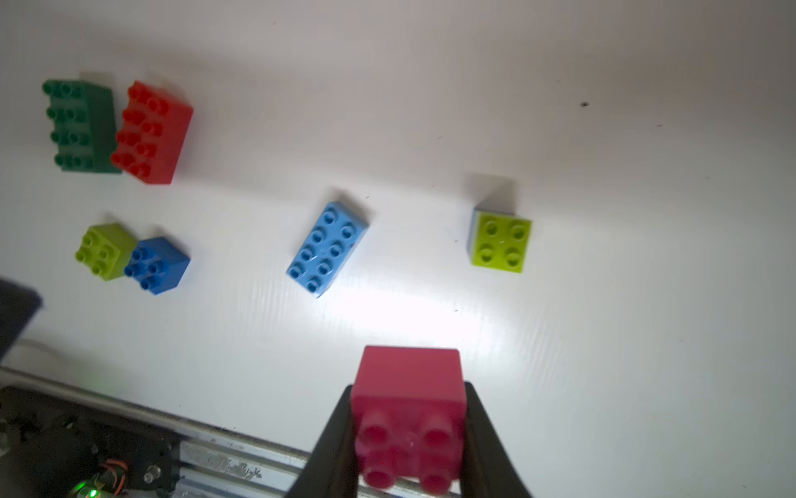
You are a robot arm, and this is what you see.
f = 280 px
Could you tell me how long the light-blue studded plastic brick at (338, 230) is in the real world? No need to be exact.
It measures roughly 7cm.

